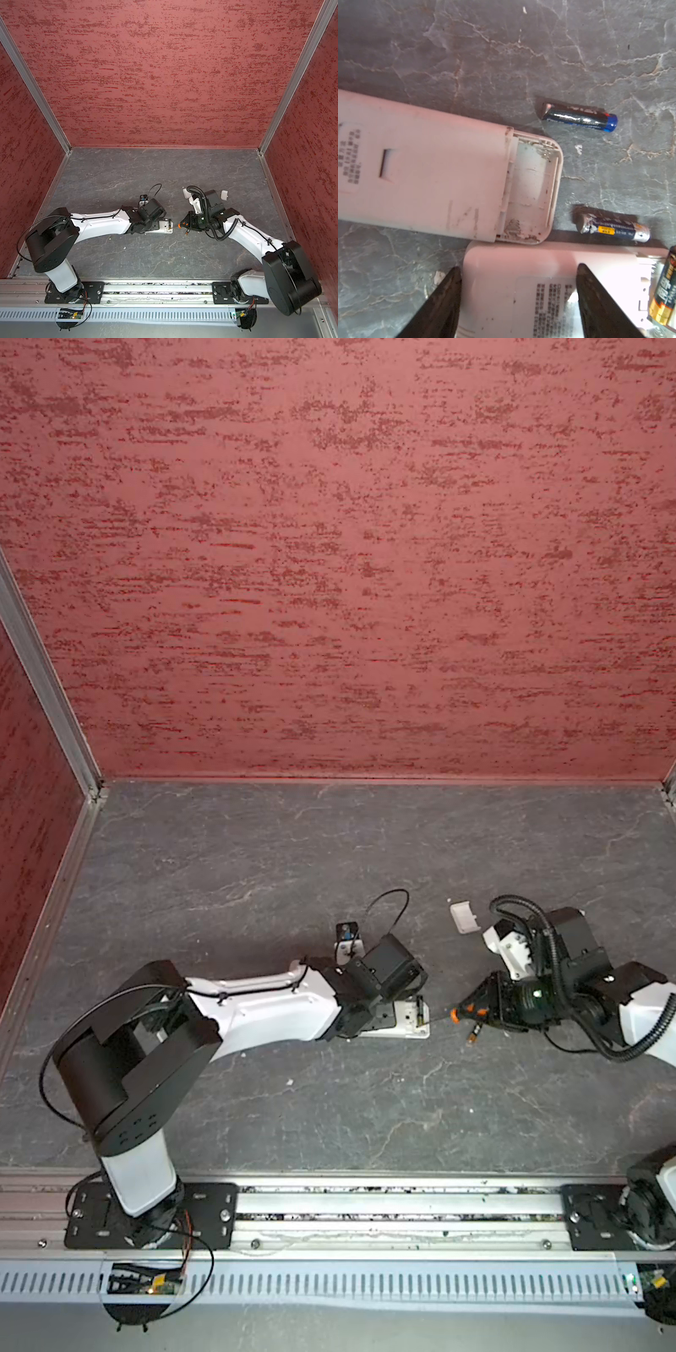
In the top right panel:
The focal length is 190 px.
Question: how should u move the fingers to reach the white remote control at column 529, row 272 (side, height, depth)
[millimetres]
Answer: right: 6; up: 4; forward: 0

